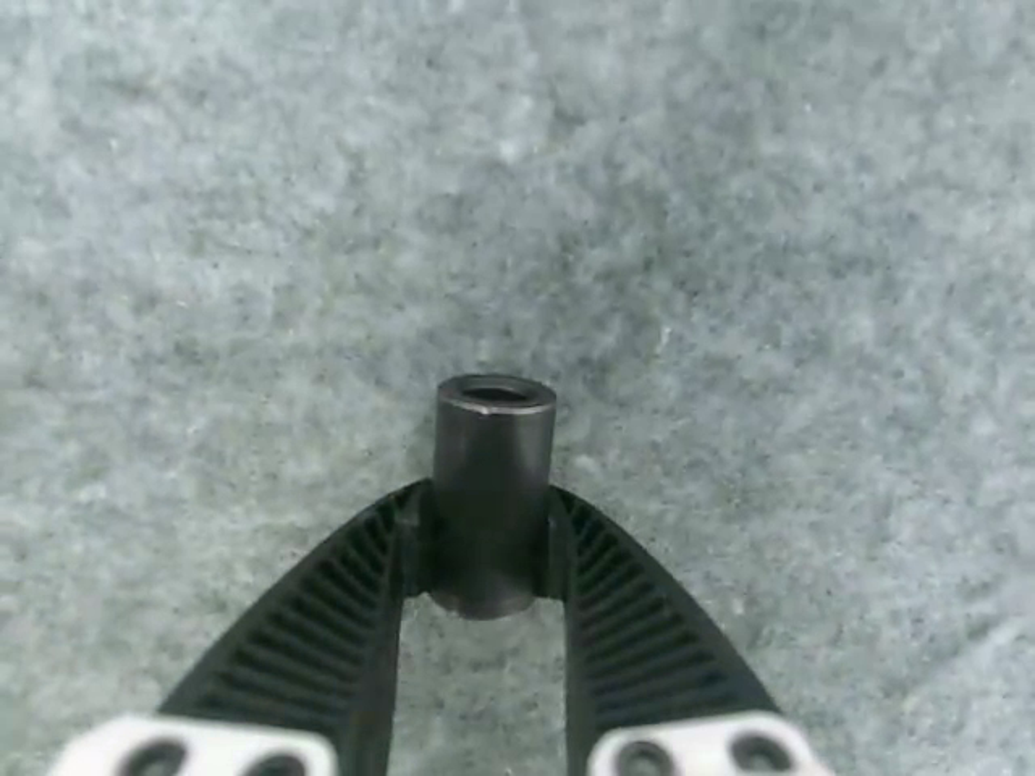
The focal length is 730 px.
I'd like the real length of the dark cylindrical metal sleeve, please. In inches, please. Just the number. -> 1.5
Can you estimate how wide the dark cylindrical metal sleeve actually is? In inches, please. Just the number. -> 0.7
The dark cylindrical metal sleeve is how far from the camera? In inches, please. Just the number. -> 4.3
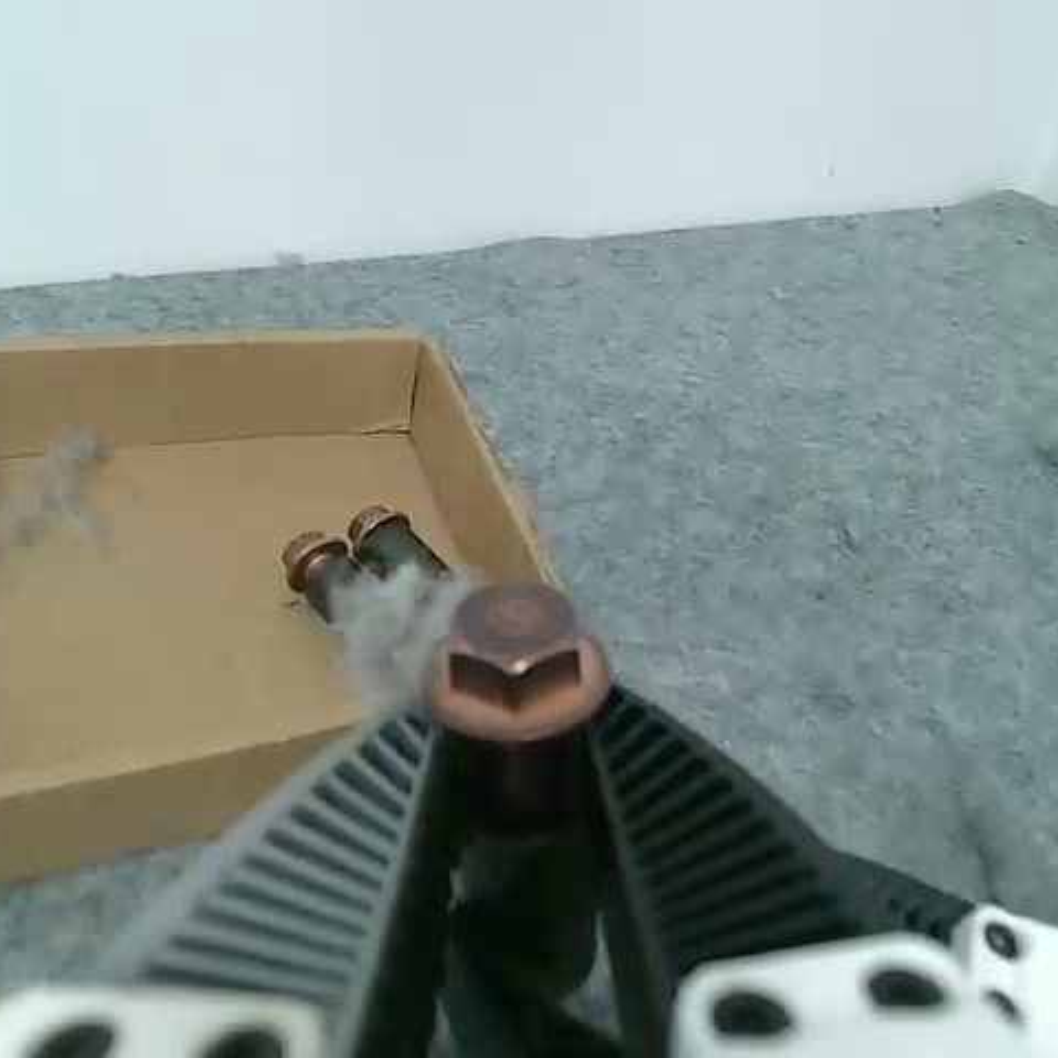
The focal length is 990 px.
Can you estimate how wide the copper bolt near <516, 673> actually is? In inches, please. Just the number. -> 0.9
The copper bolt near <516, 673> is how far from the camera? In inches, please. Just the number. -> 4.6
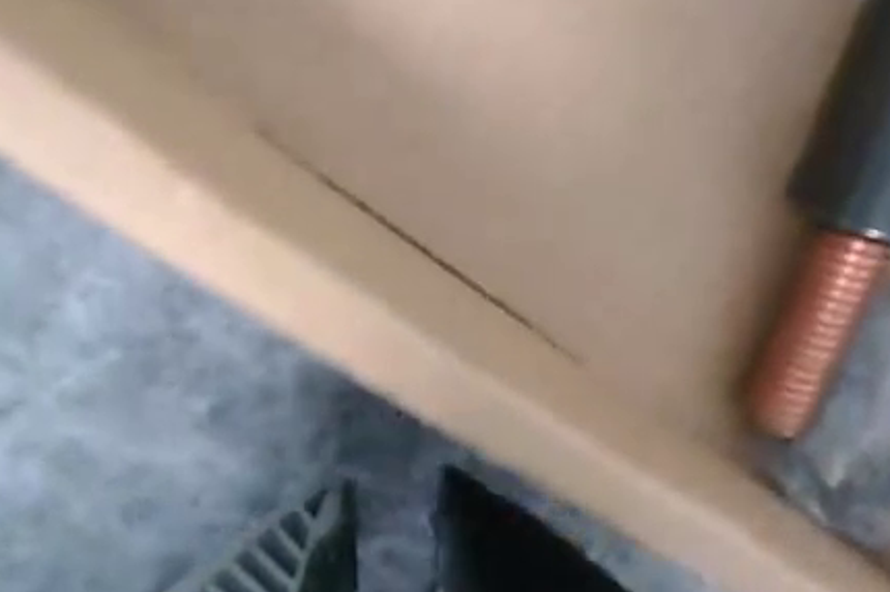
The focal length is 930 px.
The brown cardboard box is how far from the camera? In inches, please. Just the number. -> 4.2
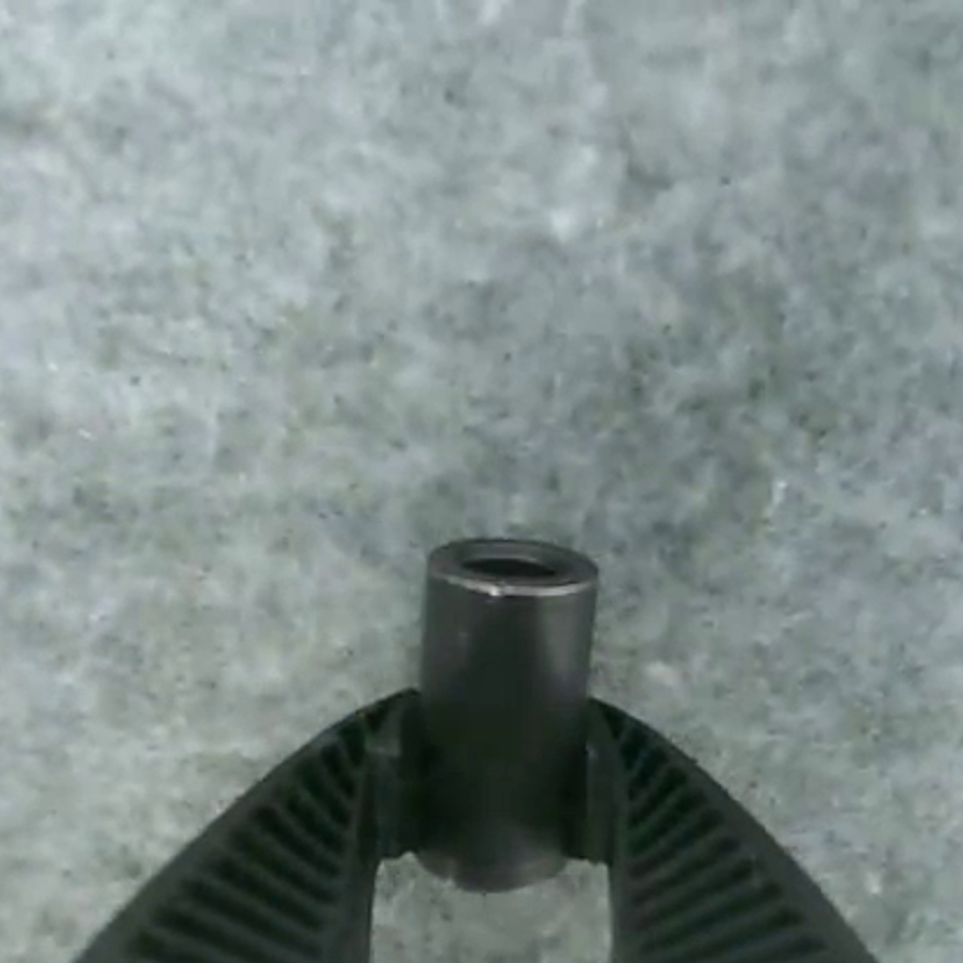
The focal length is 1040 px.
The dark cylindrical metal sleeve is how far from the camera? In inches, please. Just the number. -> 4.3
